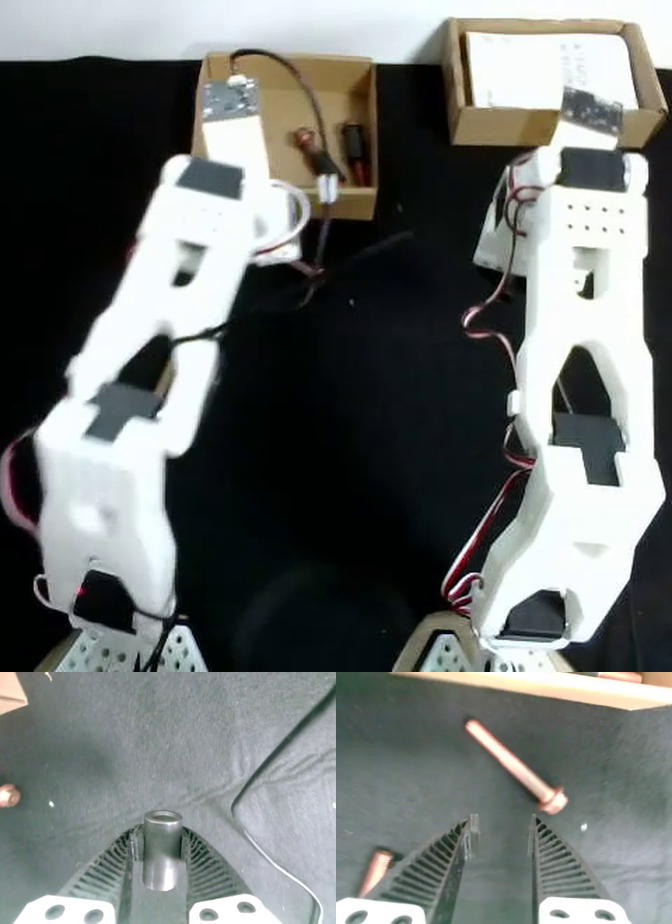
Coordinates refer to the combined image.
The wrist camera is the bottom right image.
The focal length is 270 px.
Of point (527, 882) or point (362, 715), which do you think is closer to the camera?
point (362, 715)

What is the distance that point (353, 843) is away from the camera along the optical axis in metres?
0.17

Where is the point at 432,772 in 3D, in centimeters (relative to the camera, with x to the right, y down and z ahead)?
(-4.4, -1.6, 16.6)

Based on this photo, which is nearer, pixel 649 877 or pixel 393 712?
pixel 393 712

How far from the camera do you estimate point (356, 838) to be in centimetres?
16.8

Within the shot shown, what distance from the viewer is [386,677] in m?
0.15

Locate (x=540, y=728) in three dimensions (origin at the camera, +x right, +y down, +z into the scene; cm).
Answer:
(2.3, -4.3, 16.8)

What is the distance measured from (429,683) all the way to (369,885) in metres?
0.13

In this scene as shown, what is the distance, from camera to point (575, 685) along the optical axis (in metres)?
0.13

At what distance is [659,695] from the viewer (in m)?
0.13

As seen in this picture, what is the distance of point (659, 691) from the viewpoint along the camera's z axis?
0.13 metres

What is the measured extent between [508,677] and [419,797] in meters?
0.09

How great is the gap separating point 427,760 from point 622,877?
0.508 feet

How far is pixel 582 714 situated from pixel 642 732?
0.04 metres

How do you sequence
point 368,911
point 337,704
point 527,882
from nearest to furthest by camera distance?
point 368,911 < point 337,704 < point 527,882

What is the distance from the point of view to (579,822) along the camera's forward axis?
0.599 ft

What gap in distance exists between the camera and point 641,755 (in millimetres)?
178
